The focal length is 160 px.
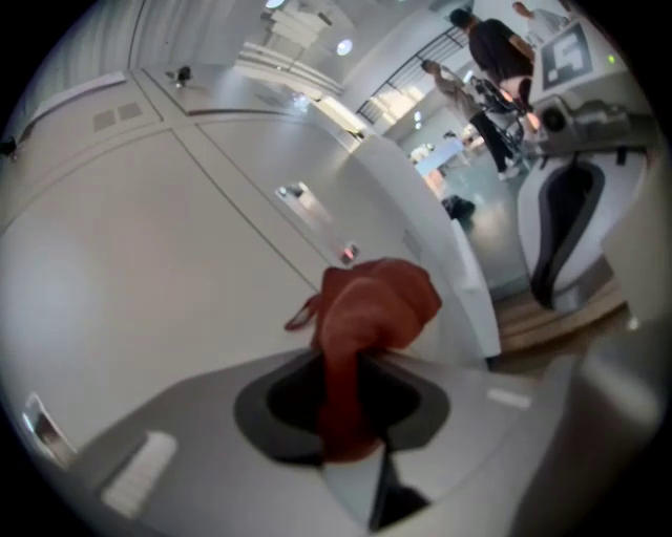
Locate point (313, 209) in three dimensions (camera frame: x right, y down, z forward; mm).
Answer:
(-26, -66, 167)

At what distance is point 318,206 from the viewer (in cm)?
17.5

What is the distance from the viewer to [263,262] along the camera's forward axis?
11.1cm

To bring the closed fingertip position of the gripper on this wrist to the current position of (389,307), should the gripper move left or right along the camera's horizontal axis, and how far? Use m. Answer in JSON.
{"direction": "right", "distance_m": 0.027}

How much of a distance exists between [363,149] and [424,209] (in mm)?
228

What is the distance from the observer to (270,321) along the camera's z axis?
0.323 feet

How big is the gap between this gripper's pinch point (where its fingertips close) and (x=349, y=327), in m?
0.023

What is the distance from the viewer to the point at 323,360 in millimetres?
88

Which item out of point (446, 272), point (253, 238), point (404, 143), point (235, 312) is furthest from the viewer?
point (404, 143)

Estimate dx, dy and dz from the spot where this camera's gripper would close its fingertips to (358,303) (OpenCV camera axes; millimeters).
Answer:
(6, -31, -8)

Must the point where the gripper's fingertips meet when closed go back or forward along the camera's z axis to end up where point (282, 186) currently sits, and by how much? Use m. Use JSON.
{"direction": "forward", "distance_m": 0.043}

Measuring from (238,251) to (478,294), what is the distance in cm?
57.9

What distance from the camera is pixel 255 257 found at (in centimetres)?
10.9

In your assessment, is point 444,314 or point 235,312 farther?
point 444,314

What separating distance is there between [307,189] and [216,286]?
144mm

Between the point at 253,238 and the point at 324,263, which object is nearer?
the point at 253,238

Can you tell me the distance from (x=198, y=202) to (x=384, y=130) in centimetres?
620.9

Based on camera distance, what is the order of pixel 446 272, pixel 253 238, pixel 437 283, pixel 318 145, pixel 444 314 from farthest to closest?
1. pixel 446 272
2. pixel 437 283
3. pixel 444 314
4. pixel 318 145
5. pixel 253 238

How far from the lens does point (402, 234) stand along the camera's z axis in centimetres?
30.0

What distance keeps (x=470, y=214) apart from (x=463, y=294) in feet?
5.815

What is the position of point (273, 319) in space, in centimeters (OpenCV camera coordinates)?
(-4.3, 3.4, 10.0)

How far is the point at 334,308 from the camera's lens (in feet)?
0.344

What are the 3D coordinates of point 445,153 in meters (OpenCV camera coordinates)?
(2.532, -2.705, 2.779)

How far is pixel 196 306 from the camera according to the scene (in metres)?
0.074

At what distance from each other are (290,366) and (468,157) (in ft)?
17.052

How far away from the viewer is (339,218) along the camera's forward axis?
189mm

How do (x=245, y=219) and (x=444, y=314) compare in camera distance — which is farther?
(x=444, y=314)
